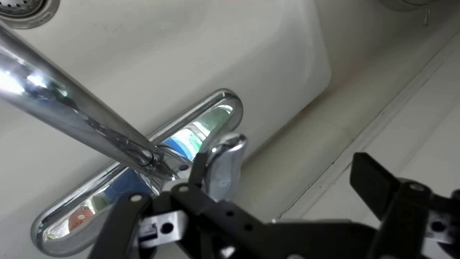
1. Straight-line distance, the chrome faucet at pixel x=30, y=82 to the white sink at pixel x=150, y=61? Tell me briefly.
About 30.8cm, straight-line.
